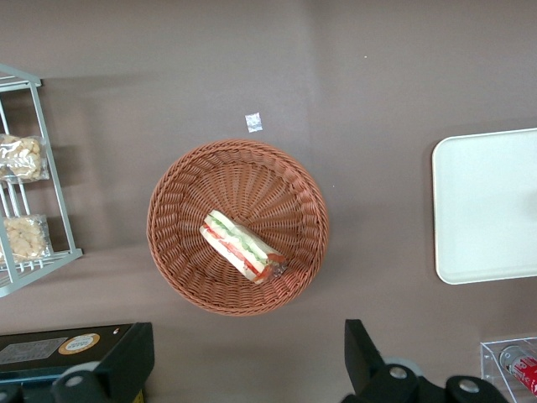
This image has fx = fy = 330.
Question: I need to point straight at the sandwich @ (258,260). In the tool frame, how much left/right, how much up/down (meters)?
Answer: Left: 0.005 m / down: 0.077 m

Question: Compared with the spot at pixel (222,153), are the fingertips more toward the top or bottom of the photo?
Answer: Bottom

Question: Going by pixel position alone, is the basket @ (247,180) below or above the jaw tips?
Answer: Above

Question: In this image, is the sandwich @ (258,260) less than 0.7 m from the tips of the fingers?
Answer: Yes

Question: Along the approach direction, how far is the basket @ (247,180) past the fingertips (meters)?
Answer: 0.409 m

